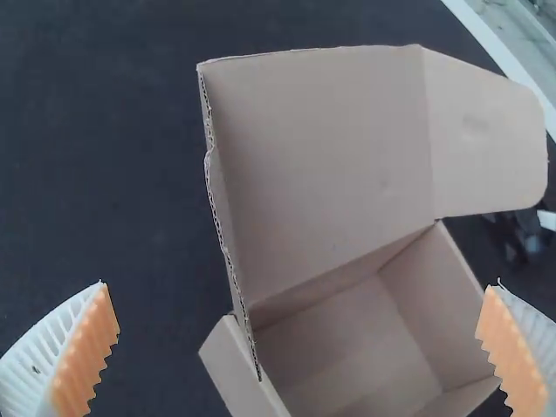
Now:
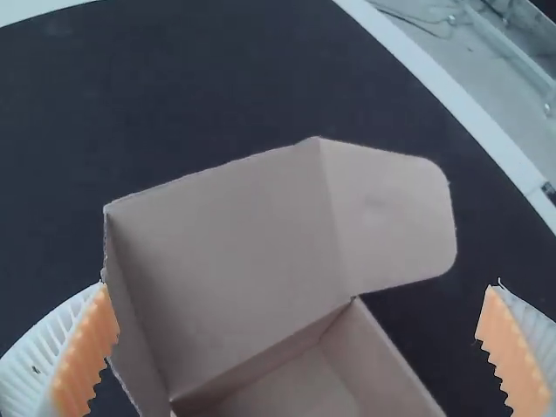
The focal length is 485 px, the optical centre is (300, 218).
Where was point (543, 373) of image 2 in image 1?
on the gripper
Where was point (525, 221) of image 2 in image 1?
out of view
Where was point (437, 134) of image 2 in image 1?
hidden
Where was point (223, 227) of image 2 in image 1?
[324, 113]
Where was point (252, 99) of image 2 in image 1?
[316, 20]
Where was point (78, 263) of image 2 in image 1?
[118, 157]
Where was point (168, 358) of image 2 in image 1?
[240, 261]
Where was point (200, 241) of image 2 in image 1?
[299, 124]
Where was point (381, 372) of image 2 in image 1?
[451, 309]
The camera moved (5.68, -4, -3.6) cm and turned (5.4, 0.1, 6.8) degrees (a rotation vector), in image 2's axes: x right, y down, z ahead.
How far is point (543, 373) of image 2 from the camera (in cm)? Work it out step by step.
Match in image 1: it moves with the camera, so can't triangulate
Depth by eye ≈ 9.0 cm
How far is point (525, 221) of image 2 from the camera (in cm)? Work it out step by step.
Match in image 1: out of view, so can't triangulate
Depth by eye ≈ 67.3 cm
